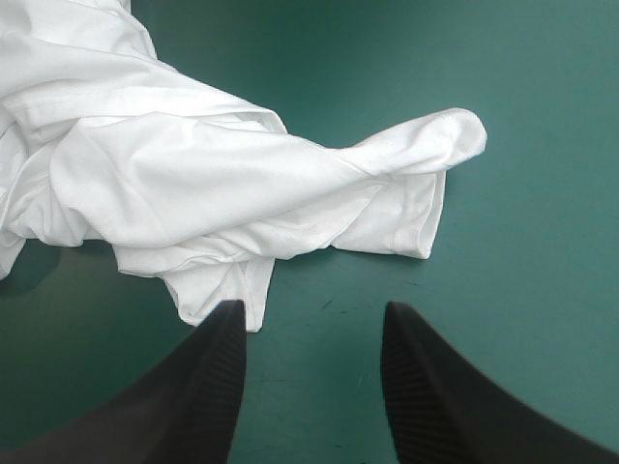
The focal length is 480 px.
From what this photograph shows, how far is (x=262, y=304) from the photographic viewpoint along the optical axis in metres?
0.357

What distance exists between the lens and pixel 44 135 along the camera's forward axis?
0.385 metres

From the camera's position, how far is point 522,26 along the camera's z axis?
0.404 metres

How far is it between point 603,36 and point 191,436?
17.71 inches

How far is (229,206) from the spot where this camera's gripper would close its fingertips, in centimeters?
23.0

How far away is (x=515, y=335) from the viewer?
0.338m

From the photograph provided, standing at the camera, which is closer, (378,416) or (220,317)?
(220,317)

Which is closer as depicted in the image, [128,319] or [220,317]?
[220,317]

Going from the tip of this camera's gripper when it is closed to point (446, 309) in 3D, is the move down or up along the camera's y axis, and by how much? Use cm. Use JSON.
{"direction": "down", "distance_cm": 4.1}

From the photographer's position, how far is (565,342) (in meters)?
0.334

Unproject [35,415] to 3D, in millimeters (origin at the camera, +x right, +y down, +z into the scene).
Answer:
(-199, 151, 352)

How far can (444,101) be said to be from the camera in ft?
1.280

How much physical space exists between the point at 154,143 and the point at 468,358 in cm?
26.8

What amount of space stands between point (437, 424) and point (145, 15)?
0.449 meters

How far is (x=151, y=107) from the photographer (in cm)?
37.4

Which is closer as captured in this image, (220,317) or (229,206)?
(220,317)

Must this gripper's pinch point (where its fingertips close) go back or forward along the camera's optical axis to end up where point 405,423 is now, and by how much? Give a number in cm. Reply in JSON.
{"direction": "back", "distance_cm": 2.4}

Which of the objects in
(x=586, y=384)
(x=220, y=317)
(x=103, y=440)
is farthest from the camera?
(x=586, y=384)

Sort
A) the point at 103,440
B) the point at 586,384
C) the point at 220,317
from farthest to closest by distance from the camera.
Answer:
1. the point at 586,384
2. the point at 220,317
3. the point at 103,440

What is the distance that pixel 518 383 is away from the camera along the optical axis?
0.330 m

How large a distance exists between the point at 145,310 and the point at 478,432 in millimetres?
337

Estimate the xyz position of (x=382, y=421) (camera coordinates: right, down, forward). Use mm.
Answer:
(51, 146, 330)

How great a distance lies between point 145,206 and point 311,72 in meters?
0.177

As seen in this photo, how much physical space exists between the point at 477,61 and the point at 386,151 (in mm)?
142

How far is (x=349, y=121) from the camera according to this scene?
0.392 meters

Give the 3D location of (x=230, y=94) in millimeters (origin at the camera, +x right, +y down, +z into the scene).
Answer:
(-65, -96, 399)

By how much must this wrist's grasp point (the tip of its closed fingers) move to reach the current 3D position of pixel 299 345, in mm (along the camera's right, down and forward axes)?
(-8, 67, 226)
